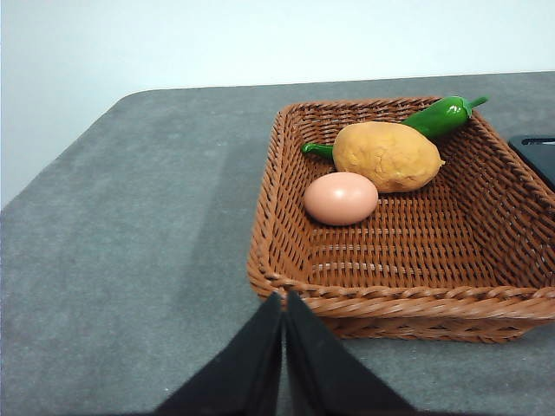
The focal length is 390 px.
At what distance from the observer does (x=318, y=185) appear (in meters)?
0.310

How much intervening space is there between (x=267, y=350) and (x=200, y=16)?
2.189 feet

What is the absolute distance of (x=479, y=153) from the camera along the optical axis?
1.108 ft

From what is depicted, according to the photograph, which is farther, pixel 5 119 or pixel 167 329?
pixel 5 119

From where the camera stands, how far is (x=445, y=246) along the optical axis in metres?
0.300

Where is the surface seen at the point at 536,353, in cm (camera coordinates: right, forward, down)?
(14.9, 23.3, 8.6)

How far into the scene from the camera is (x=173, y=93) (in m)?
0.701

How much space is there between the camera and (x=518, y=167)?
29.0 cm

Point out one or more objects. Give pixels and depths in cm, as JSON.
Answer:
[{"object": "egg", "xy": [341, 198], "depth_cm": 30.3}, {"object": "orange fruit", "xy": [387, 154], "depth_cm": 32.6}, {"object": "green pepper", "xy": [443, 115], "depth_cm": 36.7}]

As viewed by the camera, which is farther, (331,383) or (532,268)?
(532,268)

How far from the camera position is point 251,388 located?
75mm

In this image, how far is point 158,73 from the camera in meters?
0.696

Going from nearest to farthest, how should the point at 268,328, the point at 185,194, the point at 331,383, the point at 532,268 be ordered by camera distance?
the point at 331,383 < the point at 268,328 < the point at 532,268 < the point at 185,194

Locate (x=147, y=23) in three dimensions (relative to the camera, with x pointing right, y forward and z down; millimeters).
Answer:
(-224, 651, -304)

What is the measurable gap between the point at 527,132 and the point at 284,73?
39.3cm

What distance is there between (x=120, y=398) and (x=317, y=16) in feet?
2.013

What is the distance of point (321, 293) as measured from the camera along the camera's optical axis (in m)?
0.197

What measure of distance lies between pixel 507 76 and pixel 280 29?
0.395 metres
